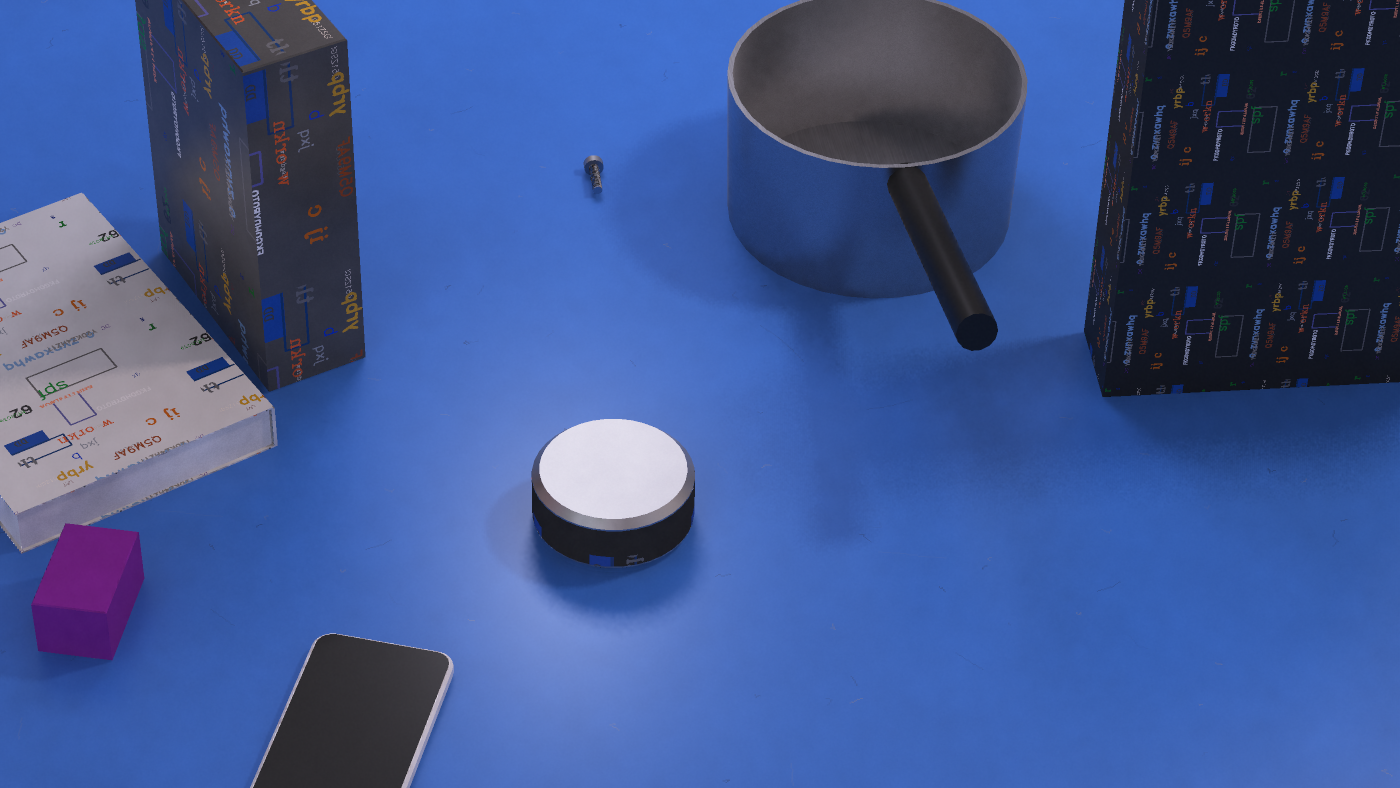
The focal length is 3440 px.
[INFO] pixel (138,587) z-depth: 1.76m
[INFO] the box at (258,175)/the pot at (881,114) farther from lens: the pot
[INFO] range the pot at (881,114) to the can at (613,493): 0.40m
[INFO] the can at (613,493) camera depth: 1.77m
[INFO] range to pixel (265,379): 1.87m
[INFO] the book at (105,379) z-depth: 1.84m
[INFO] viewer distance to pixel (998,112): 2.00m
